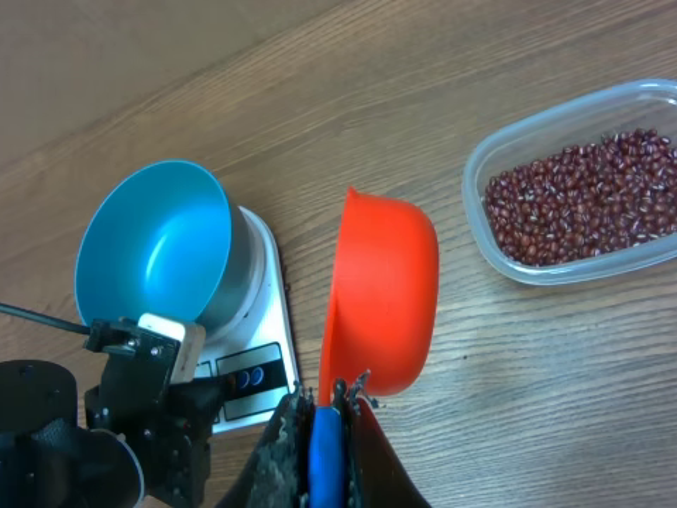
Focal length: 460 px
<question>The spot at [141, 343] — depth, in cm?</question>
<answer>30.2</answer>
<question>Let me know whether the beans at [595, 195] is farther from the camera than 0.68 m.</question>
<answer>no</answer>
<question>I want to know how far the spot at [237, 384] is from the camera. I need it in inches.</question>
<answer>16.1</answer>
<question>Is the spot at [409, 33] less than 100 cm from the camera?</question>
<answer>yes</answer>
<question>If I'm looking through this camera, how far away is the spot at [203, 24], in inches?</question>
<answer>20.7</answer>
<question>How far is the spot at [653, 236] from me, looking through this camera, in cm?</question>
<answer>29.4</answer>
